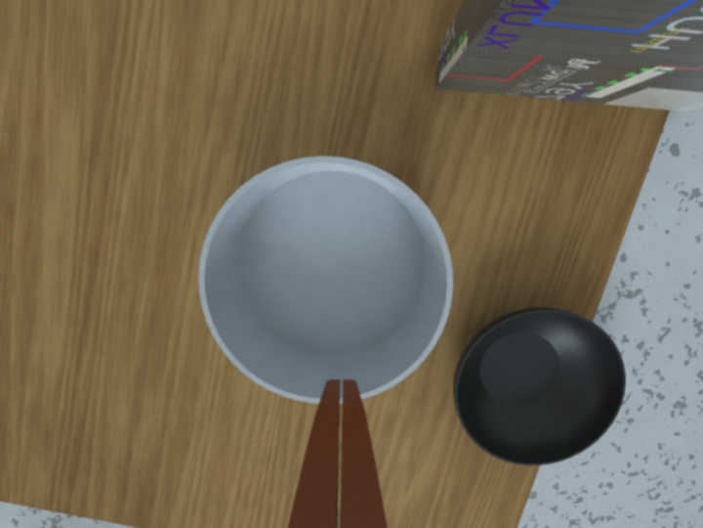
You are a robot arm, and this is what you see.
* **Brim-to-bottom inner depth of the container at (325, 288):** 5 centimeters
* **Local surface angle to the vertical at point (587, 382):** 49 deg
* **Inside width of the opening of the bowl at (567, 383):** 9 centimeters
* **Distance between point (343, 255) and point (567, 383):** 16 centimeters
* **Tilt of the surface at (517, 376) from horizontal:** 0 deg
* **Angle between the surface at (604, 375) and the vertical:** 30 deg
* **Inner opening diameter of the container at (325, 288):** 11 centimeters
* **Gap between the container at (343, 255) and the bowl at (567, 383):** 3 centimeters
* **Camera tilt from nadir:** 11 deg
